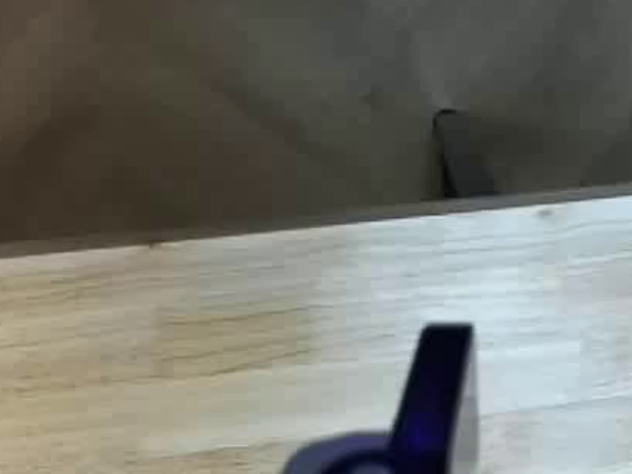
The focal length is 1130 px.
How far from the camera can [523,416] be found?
727mm

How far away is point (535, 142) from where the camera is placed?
1.392m

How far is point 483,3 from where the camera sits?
1339 millimetres

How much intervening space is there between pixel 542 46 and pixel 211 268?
0.779 metres

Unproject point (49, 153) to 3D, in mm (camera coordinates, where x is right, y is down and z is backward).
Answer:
(-299, -98, -1416)

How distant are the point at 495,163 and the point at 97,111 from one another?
1.543 ft

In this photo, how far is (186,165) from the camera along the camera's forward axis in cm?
141.6

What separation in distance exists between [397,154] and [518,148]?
15.1 centimetres

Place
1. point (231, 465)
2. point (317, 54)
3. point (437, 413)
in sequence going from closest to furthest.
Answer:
point (437, 413) < point (231, 465) < point (317, 54)

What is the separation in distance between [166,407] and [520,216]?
0.244m

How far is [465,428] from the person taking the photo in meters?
0.138

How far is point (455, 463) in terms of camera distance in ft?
0.416

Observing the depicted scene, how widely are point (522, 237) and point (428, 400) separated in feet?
1.858

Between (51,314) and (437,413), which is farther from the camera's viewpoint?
(51,314)

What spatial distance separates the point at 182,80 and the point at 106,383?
718mm

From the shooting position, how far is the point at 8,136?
141.3 centimetres

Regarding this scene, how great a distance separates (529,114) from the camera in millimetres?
1382

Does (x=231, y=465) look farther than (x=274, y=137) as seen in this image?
No

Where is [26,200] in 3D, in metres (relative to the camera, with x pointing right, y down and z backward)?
(-0.328, -0.043, -1.437)

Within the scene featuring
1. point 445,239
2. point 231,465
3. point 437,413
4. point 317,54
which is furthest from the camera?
point 317,54

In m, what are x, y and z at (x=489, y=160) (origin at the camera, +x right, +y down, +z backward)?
(0.216, -0.095, -1.402)

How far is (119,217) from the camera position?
4.724 feet

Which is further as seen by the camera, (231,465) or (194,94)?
(194,94)
